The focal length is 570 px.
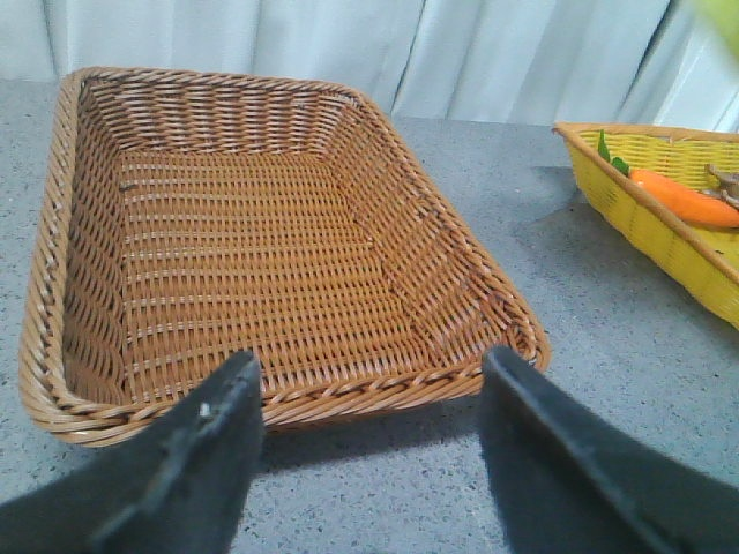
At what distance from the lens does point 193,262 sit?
0.36 meters

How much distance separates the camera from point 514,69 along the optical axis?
0.68 meters

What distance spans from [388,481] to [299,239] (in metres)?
0.18

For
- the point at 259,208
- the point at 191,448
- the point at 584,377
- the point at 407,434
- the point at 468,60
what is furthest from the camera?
the point at 468,60

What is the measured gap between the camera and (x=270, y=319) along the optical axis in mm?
334

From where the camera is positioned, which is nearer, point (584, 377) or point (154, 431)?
point (154, 431)

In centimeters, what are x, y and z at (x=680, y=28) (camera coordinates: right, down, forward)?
(38.7, -28.2, 71.7)

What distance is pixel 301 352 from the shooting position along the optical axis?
12.57 inches

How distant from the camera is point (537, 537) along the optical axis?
0.08 m

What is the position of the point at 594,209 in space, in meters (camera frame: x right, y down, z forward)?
(0.226, -0.045, 0.577)

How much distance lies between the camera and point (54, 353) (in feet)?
0.71

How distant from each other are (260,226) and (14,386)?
17.9 cm

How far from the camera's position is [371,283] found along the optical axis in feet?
1.26

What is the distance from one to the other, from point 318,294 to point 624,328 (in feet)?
0.78

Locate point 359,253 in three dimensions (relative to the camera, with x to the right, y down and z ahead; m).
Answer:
(-0.008, 0.000, 0.406)

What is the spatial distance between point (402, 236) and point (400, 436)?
143mm

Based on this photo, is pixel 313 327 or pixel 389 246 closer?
pixel 313 327

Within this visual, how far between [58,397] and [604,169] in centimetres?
45.5

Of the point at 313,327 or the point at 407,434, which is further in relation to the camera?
the point at 313,327

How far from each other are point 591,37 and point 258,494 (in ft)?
2.11

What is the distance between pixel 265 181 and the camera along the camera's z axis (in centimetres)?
45.1

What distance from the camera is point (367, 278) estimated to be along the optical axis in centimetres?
38.5

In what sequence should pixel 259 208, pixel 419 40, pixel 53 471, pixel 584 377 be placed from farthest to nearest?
1. pixel 419 40
2. pixel 259 208
3. pixel 584 377
4. pixel 53 471
